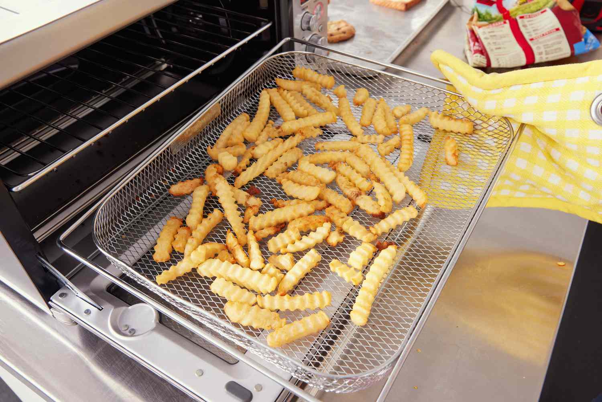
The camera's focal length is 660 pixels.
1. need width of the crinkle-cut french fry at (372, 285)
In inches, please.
roughly 0.5 inches
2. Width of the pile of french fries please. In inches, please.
roughly 9.7 inches
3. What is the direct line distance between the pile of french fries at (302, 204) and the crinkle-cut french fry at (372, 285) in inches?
roughly 4.3 inches
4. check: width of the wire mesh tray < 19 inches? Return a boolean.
true
